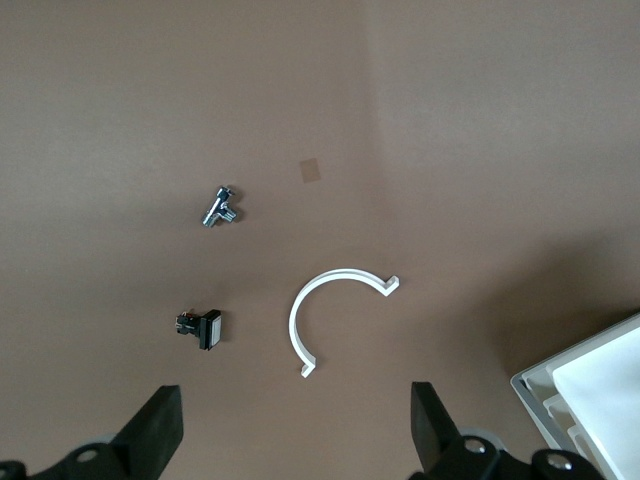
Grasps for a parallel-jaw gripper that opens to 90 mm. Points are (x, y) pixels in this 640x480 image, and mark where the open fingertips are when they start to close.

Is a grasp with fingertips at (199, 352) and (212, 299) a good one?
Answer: Yes

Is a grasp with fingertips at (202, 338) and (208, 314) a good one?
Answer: No

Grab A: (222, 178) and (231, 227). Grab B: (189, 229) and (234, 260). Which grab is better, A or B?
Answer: A

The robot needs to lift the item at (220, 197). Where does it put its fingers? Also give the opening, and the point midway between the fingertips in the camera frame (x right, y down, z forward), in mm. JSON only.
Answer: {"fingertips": [[206, 199], [241, 223]], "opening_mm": 57, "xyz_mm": [-137, -45, 533]}

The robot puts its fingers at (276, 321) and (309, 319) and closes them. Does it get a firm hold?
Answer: Yes

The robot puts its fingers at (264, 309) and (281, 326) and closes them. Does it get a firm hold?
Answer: No

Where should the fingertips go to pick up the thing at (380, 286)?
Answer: [[297, 282], [314, 297]]

